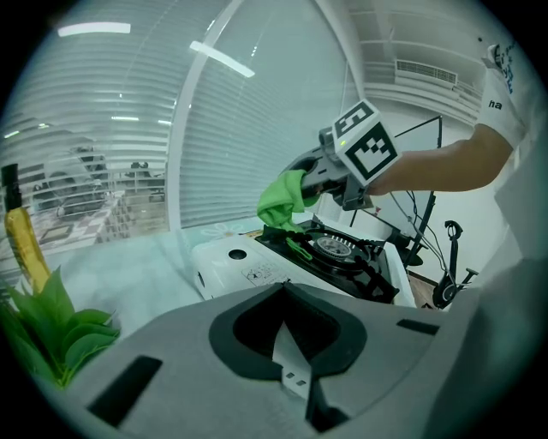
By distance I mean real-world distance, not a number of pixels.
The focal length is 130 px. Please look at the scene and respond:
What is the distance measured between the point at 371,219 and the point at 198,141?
2116mm

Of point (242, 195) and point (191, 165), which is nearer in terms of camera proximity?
point (191, 165)

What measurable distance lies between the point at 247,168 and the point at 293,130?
1.101 feet

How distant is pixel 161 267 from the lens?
18.6 cm

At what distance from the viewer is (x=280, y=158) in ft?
1.948

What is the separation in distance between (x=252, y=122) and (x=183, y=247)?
1.533 ft

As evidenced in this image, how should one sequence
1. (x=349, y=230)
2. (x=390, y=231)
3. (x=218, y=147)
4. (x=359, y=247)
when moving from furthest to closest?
(x=390, y=231)
(x=349, y=230)
(x=218, y=147)
(x=359, y=247)

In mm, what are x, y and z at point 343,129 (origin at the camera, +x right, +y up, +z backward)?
(78, 108, -126)

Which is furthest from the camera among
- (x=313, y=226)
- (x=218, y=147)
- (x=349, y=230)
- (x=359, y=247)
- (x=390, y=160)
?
(x=349, y=230)

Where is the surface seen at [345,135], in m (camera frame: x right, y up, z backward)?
(0.074, 0.093, -0.118)

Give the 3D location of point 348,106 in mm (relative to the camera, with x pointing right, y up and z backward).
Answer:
(737, 1180, -997)

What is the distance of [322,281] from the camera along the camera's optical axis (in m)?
0.135

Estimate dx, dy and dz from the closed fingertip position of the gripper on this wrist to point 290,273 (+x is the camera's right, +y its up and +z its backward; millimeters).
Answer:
(6, -9, -31)

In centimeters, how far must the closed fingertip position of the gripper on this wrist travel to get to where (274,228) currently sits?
10.6

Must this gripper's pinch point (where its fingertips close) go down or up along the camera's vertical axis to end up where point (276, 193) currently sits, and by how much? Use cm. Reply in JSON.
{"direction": "up", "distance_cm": 9.4}

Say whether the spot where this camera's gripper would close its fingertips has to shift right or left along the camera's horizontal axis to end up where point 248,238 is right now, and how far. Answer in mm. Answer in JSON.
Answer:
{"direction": "left", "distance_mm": 56}

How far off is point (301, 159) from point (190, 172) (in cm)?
32.7

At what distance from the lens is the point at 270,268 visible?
14.3 cm

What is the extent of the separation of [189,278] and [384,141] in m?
0.337

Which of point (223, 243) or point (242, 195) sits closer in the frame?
point (223, 243)

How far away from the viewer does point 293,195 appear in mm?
188

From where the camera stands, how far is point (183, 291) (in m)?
0.159

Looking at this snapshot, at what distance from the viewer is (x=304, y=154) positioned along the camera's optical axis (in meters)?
0.221

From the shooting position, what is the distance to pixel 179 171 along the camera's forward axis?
0.280 m

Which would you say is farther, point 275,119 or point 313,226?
point 275,119

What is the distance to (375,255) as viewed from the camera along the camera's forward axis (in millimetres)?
229

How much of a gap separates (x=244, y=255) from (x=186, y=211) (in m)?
0.329
